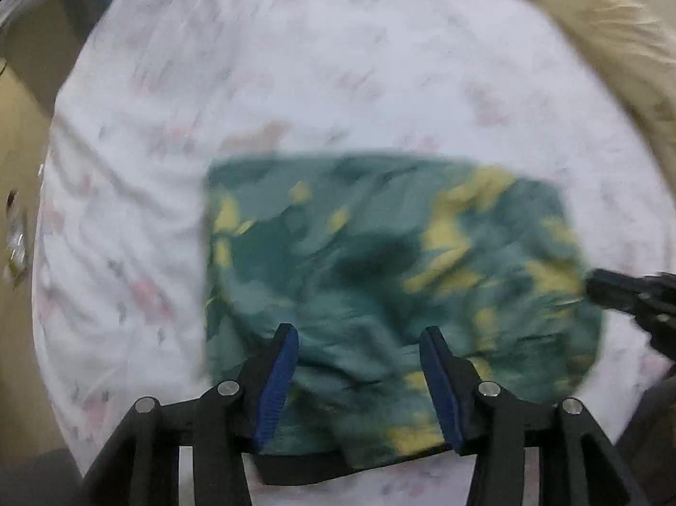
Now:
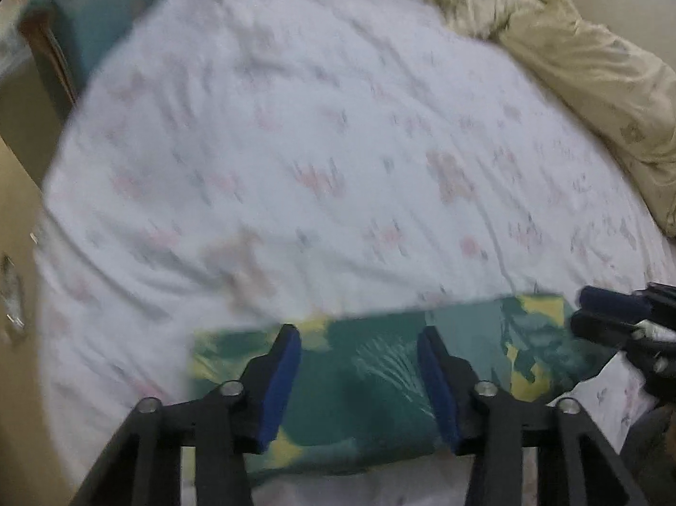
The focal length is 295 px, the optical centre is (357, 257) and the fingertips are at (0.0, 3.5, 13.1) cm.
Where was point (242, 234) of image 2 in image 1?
[269, 127]
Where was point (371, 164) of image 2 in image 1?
[407, 80]
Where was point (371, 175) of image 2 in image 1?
[407, 89]
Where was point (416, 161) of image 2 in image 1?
[452, 85]
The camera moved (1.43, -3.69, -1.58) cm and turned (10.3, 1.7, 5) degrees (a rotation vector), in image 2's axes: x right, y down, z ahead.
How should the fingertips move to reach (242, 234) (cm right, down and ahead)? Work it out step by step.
Same point in image 1: (269, 127)
Lens distortion: too large to triangulate
Depth by eye ≈ 22.7 cm
Right of the camera ≈ -9.4 cm
Down from the camera ≈ -1.9 cm
Offset = (right, down, depth) - fingertips = (-9.4, -1.9, 22.7) - (0.0, 3.5, 13.1) = (-9.4, -5.4, 9.6) cm
Between the fingers? no
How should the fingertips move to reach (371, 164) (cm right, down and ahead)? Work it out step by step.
Same point in image 1: (407, 80)
Lens distortion: too large to triangulate
Depth by eye ≈ 30.1 cm
Right of the camera ≈ 1.4 cm
Down from the camera ≈ -9.8 cm
Offset = (right, down, depth) - fingertips = (1.4, -9.8, 30.1) - (0.0, 3.5, 13.1) = (1.4, -13.3, 17.0) cm
Between the fingers? no
